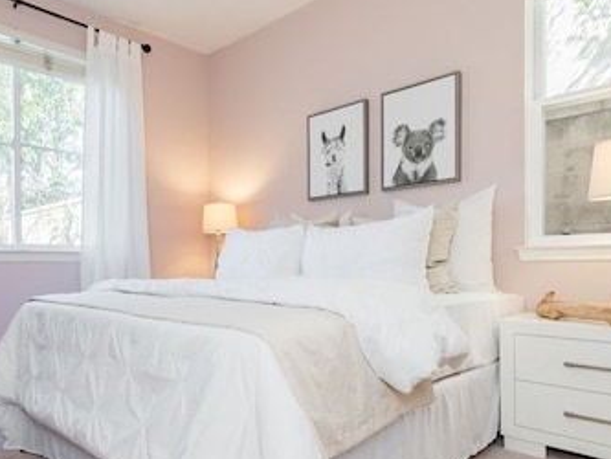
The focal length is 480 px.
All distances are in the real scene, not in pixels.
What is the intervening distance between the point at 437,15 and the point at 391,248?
1.45m

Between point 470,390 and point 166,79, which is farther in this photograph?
point 166,79

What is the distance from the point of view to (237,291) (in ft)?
5.41

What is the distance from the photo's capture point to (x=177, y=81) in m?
3.96

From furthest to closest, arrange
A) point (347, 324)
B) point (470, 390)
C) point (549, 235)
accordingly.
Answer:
point (549, 235)
point (470, 390)
point (347, 324)

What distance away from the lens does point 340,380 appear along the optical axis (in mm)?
1249

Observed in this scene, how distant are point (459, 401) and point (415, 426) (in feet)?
1.17

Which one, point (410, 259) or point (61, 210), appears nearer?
point (410, 259)

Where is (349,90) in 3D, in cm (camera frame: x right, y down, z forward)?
(25, -88, 332)

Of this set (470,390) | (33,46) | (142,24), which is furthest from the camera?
(142,24)

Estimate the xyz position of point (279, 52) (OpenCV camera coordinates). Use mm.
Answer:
(-229, -1303, 3740)

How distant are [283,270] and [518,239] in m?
1.18

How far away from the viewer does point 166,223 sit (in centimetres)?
379

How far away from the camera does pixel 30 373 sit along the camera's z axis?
5.60 feet

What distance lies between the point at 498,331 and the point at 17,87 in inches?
123

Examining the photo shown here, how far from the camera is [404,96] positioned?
3.03m

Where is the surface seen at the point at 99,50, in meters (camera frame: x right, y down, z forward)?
(-1.45, -1.24, 3.29)

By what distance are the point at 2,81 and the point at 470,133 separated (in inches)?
111

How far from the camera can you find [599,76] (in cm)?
253

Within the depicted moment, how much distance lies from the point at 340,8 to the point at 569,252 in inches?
81.7

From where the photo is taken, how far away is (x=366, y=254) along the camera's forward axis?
7.76 ft

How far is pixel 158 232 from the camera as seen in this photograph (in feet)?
12.2

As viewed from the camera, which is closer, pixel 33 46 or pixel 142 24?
pixel 33 46
